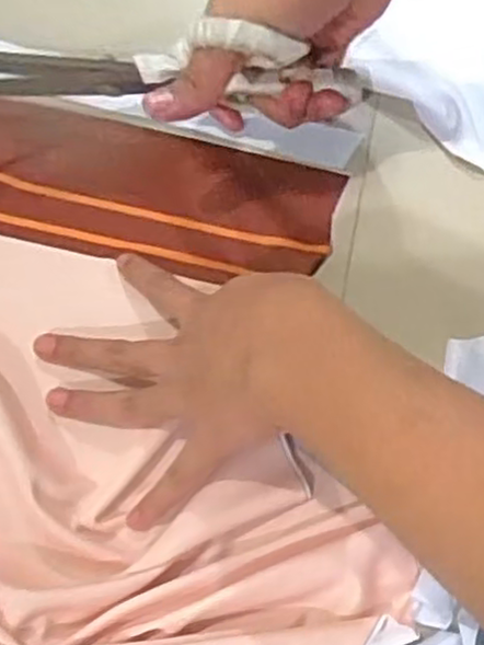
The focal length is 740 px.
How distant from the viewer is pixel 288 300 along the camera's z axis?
1.061ft

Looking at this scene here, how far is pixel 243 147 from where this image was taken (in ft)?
1.746

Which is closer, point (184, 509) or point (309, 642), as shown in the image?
point (309, 642)

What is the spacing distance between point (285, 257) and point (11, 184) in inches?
7.41

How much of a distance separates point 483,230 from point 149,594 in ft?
1.001

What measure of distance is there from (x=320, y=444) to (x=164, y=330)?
21.0 centimetres

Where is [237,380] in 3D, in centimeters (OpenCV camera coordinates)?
(-0.1, 2.7, 33.0)

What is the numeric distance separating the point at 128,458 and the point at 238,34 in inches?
9.08

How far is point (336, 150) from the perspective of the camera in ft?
1.697

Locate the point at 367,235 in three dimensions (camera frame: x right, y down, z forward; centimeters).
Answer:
(8.0, -5.2, 48.4)

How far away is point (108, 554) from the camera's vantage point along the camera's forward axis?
0.419 m

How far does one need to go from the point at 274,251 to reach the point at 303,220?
0.090 ft

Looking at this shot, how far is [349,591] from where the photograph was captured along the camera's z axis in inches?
15.18

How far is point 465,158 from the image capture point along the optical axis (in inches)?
19.76

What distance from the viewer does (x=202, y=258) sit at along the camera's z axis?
1.640ft

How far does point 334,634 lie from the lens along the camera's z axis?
1.215ft

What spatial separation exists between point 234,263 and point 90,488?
0.546ft

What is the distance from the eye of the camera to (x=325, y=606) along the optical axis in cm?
38.5

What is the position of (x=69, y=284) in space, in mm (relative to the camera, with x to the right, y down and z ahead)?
(-106, -19, 514)
